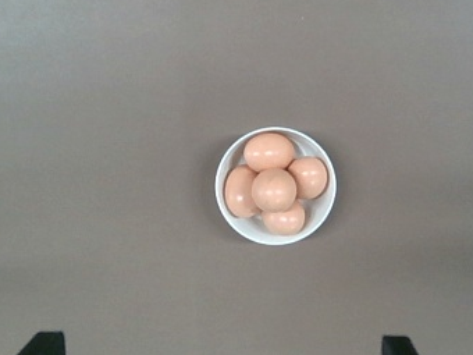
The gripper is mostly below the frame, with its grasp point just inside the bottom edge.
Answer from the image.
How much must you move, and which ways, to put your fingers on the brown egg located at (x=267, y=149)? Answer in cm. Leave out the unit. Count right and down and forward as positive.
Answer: 1.8, -1.9, 36.6
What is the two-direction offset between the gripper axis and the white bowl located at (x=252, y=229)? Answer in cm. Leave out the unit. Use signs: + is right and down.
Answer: 0.3, 6.4
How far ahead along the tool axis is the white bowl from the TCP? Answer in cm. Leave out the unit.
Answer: 38.0
